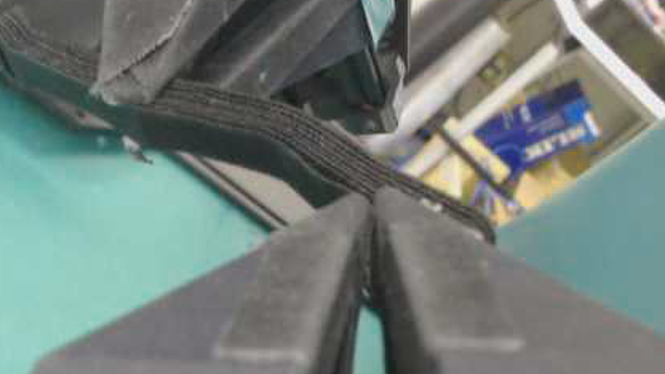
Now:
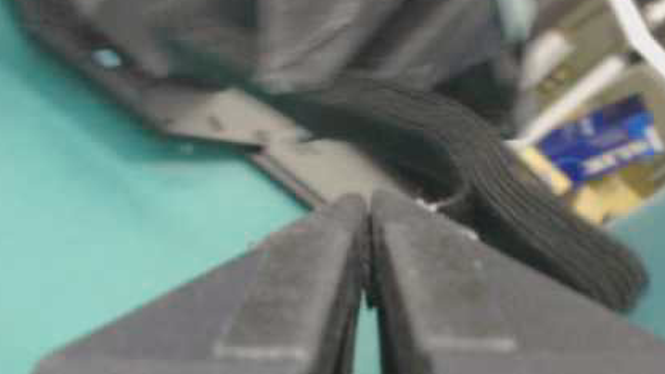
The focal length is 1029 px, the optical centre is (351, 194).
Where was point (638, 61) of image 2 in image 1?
[575, 47]
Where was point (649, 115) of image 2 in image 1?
[586, 101]
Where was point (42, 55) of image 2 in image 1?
out of view
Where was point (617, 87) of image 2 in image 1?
[554, 73]
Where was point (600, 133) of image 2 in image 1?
[538, 120]
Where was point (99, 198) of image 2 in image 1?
[10, 194]
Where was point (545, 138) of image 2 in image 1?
[483, 126]
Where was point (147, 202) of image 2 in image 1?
[61, 196]
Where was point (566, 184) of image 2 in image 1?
[505, 171]
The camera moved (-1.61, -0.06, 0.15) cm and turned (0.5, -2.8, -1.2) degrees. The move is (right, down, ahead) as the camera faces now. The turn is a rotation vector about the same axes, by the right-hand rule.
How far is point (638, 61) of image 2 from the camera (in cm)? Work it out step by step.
Match in image 1: (575, 47)
Lens distortion: small
Corrected for the turn = (575, 47) rotated by (-0.5, 2.8, 1.2) degrees = (631, 60)
Parallax in x = 631 - 638 = -7 px, too small to triangulate
Depth: about 233.1 cm
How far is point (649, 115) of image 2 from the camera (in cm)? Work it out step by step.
Match in image 1: (586, 101)
Lens distortion: small
Corrected for the turn = (586, 101) rotated by (-0.5, 2.8, 1.2) degrees = (641, 114)
Parallax in x = 641 - 649 = -8 px, too small to triangulate
Depth: about 268.2 cm
